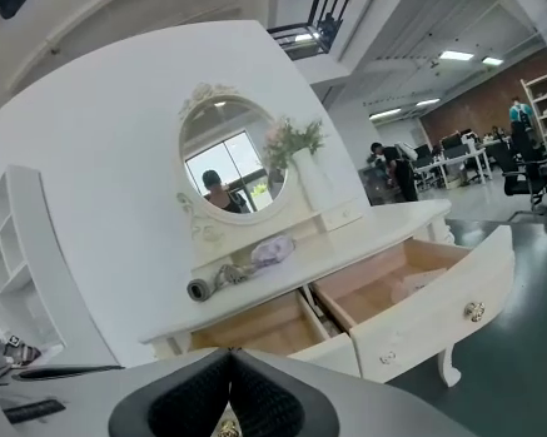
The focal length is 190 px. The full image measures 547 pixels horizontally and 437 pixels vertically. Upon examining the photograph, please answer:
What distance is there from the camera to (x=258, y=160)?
842mm

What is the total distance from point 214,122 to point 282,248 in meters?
0.655

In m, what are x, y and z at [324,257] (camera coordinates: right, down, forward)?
(0.132, 0.095, 0.477)

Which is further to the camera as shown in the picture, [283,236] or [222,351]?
[283,236]

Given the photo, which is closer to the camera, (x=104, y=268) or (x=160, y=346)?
(x=160, y=346)

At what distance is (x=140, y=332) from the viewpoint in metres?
0.719

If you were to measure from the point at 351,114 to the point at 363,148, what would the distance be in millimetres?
792

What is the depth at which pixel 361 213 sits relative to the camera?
737 mm

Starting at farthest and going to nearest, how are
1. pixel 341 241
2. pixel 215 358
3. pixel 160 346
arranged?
pixel 341 241
pixel 160 346
pixel 215 358

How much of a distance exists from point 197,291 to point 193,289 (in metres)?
0.012

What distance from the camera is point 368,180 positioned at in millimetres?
3920

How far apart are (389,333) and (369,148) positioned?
457.2 centimetres

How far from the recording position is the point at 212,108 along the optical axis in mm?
816

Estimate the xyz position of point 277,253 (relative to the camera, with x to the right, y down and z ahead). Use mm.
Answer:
(13, 105, 568)

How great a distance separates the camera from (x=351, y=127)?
3983 mm

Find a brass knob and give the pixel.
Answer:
(476, 308)

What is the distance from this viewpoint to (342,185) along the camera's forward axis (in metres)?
0.884

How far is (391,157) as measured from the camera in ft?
12.295
